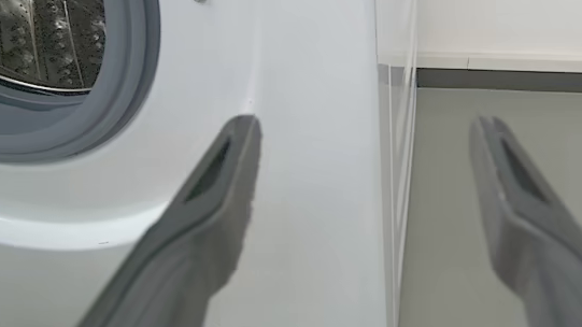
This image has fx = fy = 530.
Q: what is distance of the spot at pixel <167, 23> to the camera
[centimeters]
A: roughly 32.2 cm
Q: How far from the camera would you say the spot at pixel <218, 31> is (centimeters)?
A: roughly 31.6 cm
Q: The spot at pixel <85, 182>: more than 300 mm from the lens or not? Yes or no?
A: yes
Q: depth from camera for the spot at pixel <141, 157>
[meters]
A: roughly 0.413 m
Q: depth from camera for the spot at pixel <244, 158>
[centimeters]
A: roughly 10.1 cm
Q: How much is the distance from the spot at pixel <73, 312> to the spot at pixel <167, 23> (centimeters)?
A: roughly 36.1 cm
